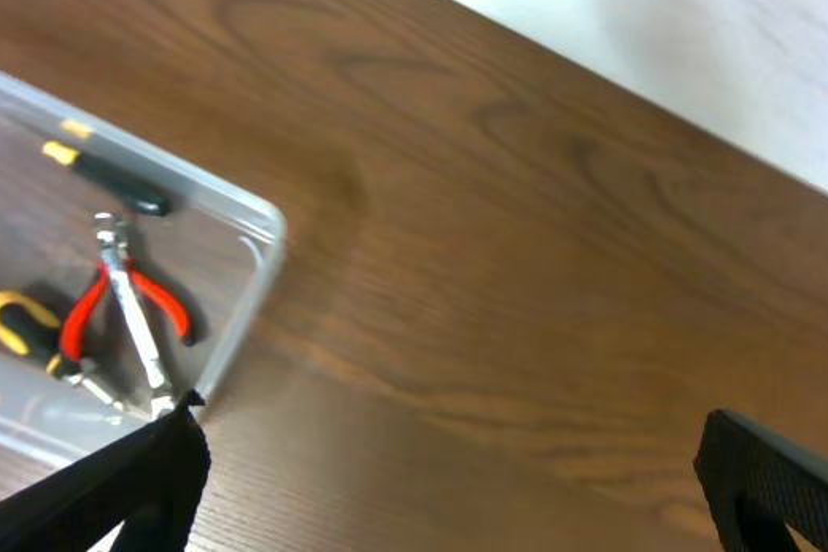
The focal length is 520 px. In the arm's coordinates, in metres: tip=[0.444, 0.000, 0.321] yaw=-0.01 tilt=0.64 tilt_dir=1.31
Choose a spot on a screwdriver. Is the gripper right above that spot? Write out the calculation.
Screwdriver: pixel (24, 323)
Going straight down, the gripper lands at: (376, 384)
Error right in the image ≈ -0.245 m
Error up in the image ≈ 0.043 m
Image right, in the arm's axes = (cos(yaw), sin(yaw)) = (cos(-0.01), sin(-0.01)) = (1.000, -0.010)
Image up, in the arm's axes = (-sin(yaw), cos(yaw)) = (0.010, 1.000)
Move = error right × image right + error up × image up = -0.245 × (1.000, -0.010) + 0.043 × (0.010, 1.000) = (-0.245, 0.045) m
Target = tip + move = (0.444, 0.000) + (-0.245, 0.045) = (0.199, 0.045) m
Length of the move = √((-0.245)² + 0.045²) = 0.249 m
Lined up (within 0.02 m)? 0.249 ≥ 0.02, so no
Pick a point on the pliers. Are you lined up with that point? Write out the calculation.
Pliers: pixel (115, 272)
Going straight down, the gripper lands at: (376, 384)
Error right in the image ≈ -0.200 m
Error up in the image ≈ 0.083 m
Image right, in the arm's axes = (cos(yaw), sin(yaw)) = (cos(-0.01), sin(-0.01)) = (1.000, -0.010)
Image up, in the arm's axes = (-sin(yaw), cos(yaw)) = (0.010, 1.000)
Move = error right × image right + error up × image up = -0.200 × (1.000, -0.010) + 0.083 × (0.010, 1.000) = (-0.199, 0.085) m
Target = tip + move = (0.444, 0.000) + (-0.199, 0.085) = (0.245, 0.085) m
Length of the move = √((-0.199)² + 0.085²) = 0.216 m
Lined up (within 0.02 m)? 0.216 ≥ 0.02, so no
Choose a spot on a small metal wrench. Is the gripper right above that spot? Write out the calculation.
Small metal wrench: pixel (108, 225)
Going straight down, the gripper lands at: (376, 384)
Error right in the image ≈ -0.213 m
Error up in the image ≈ 0.123 m
Image right, in the arm's axes = (cos(yaw), sin(yaw)) = (cos(-0.01), sin(-0.01)) = (1.000, -0.010)
Image up, in the arm's axes = (-sin(yaw), cos(yaw)) = (0.010, 1.000)
Move = error right × image right + error up × image up = -0.213 × (1.000, -0.010) + 0.123 × (0.010, 1.000) = (-0.212, 0.125) m
Target = tip + move = (0.444, 0.000) + (-0.212, 0.125) = (0.232, 0.125) m
Length of the move = √((-0.212)² + 0.125²) = 0.246 m
Lined up (within 0.02 m)? 0.246 ≥ 0.02, so no
